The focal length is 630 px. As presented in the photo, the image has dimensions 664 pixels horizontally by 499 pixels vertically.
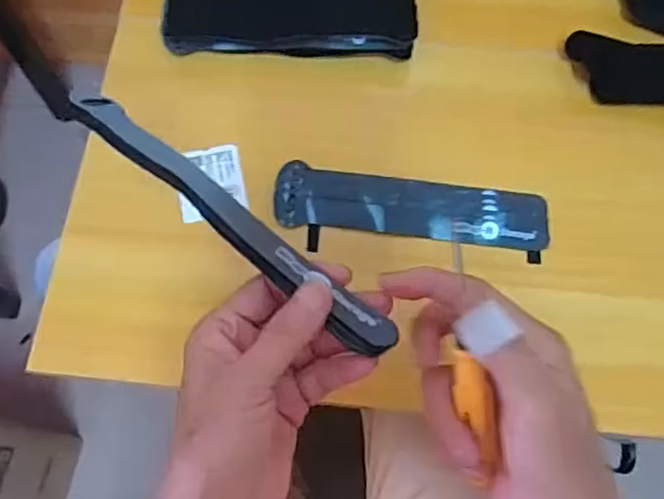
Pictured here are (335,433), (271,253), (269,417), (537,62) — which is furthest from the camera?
(335,433)

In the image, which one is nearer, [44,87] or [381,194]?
[381,194]

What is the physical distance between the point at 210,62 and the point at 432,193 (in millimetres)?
220

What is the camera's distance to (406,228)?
47.5 centimetres

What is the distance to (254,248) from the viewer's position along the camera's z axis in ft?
0.944

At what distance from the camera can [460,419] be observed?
28.9cm

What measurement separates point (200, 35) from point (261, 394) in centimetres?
34.6

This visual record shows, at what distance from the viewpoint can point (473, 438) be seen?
286 mm

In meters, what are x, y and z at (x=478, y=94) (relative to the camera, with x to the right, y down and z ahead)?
(0.123, -0.131, 0.537)

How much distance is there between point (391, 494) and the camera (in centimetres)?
52.9

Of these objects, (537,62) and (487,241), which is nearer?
(487,241)

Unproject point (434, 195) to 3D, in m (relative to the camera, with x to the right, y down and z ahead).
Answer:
(0.077, -0.041, 0.481)

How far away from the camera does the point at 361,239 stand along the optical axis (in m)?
0.468

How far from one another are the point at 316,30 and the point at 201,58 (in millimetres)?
102

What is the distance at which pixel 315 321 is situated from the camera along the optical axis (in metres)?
0.265

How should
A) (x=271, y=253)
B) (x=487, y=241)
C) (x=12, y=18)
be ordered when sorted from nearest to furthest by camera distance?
(x=271, y=253) < (x=487, y=241) < (x=12, y=18)

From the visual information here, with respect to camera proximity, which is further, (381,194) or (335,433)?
(335,433)

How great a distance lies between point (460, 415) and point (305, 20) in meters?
0.352

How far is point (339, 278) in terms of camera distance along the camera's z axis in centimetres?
29.3

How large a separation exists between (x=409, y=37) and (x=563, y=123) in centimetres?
14.7

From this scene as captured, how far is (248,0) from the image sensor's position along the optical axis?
517 millimetres

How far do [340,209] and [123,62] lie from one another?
0.219 metres

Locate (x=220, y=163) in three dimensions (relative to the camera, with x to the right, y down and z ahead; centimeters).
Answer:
(-8.5, -6.6, 48.4)
